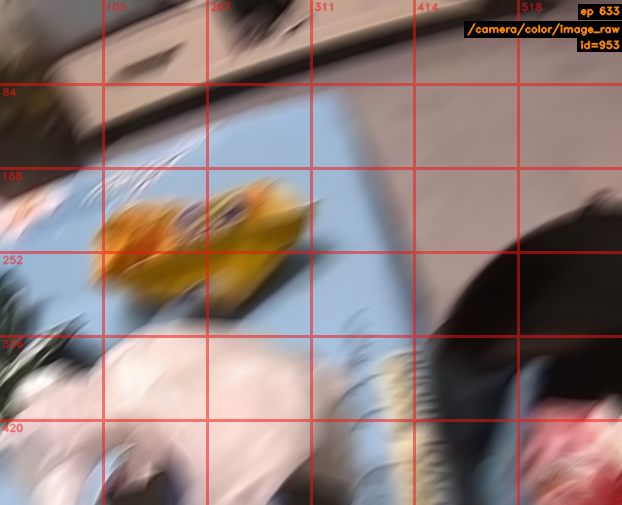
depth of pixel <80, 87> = 6 feet
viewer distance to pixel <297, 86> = 6 feet
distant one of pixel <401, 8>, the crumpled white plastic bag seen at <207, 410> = pixel <401, 8>
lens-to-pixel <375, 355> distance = 1 foot
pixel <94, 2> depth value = 6 feet
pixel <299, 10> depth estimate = 6 feet
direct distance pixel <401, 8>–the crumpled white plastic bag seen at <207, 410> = 6 feet
